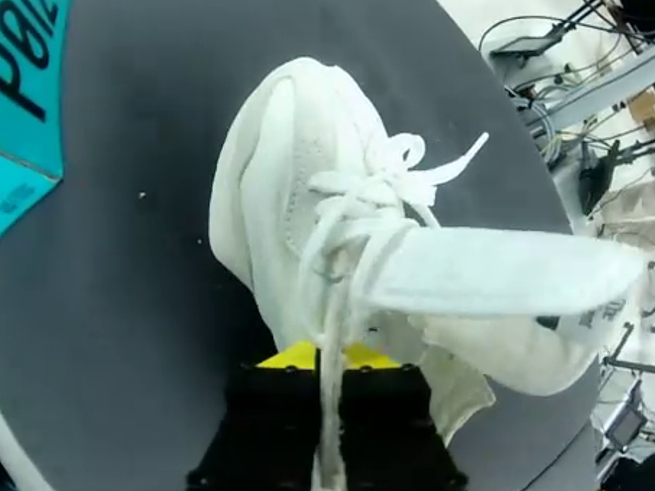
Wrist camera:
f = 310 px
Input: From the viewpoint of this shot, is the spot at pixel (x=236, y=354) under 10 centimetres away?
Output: no
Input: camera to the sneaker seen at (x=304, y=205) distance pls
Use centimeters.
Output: 12.6
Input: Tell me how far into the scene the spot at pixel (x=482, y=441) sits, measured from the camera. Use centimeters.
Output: 23.0
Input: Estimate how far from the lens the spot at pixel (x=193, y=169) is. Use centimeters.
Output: 20.6
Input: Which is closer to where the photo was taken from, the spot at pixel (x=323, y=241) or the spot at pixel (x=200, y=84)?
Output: spot at pixel (x=323, y=241)
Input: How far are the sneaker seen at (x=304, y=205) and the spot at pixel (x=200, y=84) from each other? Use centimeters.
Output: 17.0
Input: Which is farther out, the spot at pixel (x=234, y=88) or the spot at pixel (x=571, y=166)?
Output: spot at pixel (x=571, y=166)
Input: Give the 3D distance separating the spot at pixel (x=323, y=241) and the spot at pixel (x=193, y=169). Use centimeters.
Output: 14.7
